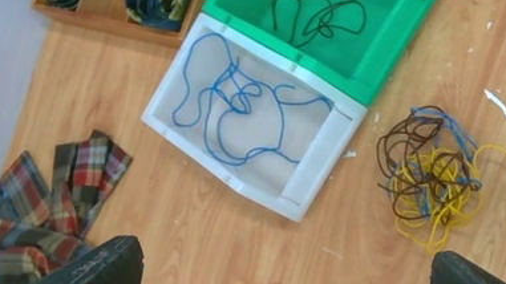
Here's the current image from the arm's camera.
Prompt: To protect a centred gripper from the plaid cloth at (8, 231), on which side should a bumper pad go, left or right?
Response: Left

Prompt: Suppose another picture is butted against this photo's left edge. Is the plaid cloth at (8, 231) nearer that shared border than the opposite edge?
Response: Yes

